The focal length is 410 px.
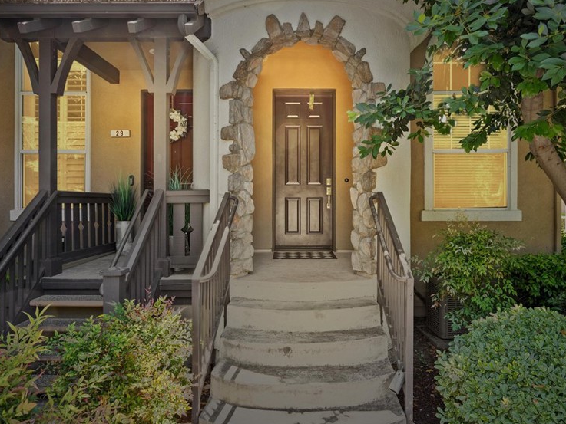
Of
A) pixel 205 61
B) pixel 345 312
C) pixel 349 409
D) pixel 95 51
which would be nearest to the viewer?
pixel 349 409

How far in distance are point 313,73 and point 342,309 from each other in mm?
3349

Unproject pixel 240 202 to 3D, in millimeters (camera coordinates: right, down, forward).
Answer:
(-442, -109, 4383)

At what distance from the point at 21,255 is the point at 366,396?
3.25m

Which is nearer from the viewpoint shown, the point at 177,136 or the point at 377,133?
the point at 377,133

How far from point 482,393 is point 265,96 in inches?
172

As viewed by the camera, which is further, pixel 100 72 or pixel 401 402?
pixel 100 72

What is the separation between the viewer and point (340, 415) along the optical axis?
3.09 metres

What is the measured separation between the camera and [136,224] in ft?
18.1

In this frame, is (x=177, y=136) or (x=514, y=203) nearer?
(x=514, y=203)

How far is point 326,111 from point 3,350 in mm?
4610

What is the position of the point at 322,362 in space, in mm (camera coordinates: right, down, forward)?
(333, 1261, 3482)

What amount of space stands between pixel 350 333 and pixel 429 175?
8.10 ft

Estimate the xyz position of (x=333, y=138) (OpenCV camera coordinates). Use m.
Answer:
(0.71, -1.03, 5.69)

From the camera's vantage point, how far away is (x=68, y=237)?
481cm

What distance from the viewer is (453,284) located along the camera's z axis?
405 cm

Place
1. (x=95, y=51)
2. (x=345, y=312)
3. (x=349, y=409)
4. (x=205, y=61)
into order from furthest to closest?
(x=95, y=51), (x=205, y=61), (x=345, y=312), (x=349, y=409)

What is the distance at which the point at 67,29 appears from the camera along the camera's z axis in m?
4.37

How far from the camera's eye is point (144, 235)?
3.75 metres

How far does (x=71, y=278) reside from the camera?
13.5 feet

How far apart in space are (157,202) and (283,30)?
7.10 ft

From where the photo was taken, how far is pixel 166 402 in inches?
103

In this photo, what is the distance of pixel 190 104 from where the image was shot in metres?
6.18
